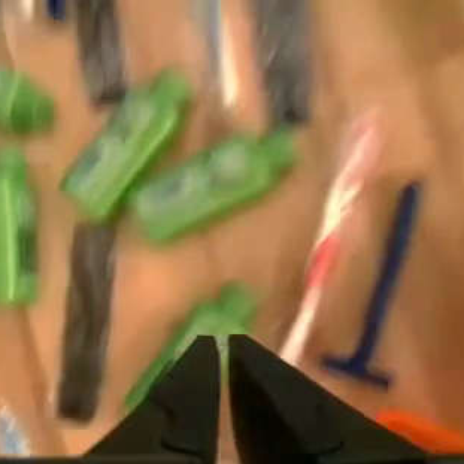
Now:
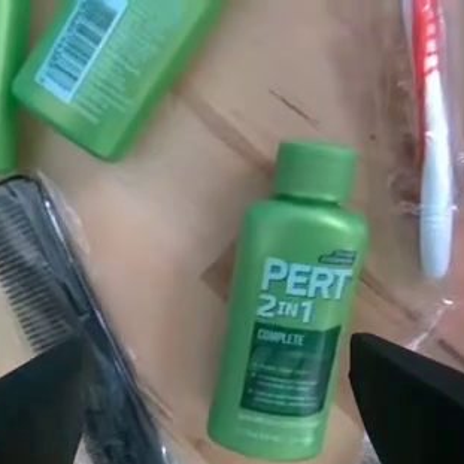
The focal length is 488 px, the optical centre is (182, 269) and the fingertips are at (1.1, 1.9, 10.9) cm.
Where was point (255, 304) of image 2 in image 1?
[177, 350]
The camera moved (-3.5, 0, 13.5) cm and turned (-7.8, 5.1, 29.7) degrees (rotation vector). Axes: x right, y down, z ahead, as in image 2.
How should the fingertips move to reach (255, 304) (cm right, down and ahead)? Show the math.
In image 1: (177, 350)
Lens distortion: small
With the camera's turn undone = (177, 350) rotated by (7.8, -5.1, -29.7) degrees = (159, 289)
Shift in x = 159 - 255 = -96 px
Pixels from centre = 159 - 182 = -23 px
Depth = (focal length * move right - pixels from centre * move ahead) / shift = (488 * (-3.5) - (-23) * 13.5) / (-96) = (-1708 - (-310.5)) / (-96) = -1397.5 / (-96) = 14.6 cm
Right of the camera = (x - centre x) * depth / focal length = (255 - 182) * 14.6 / 488 = 2.2 cm
Down from the camera = (y - centre y) * depth / focal length = (304 - 269) * 14.6 / 488 = 1.0 cm
From the fingertips = (right, down, depth) - fingertips = (2.2, 1.0, 14.6) - (1.1, 1.9, 10.9) = (1.1, -0.9, 3.7) cm
Would the fingertips close on that exact spot? no
